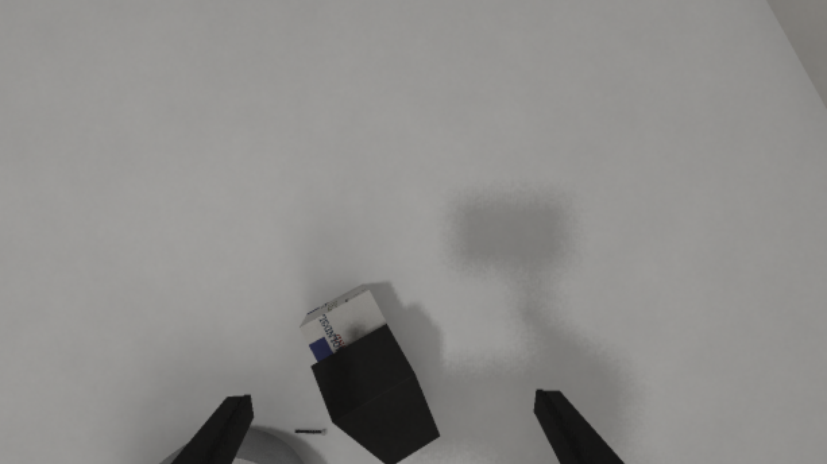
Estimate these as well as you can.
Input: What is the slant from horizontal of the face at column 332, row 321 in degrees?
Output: 1 degree
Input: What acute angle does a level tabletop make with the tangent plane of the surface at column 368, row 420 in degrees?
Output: 50 degrees
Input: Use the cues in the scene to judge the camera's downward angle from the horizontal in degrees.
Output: 78 degrees
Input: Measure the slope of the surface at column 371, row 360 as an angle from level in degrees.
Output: 40 degrees
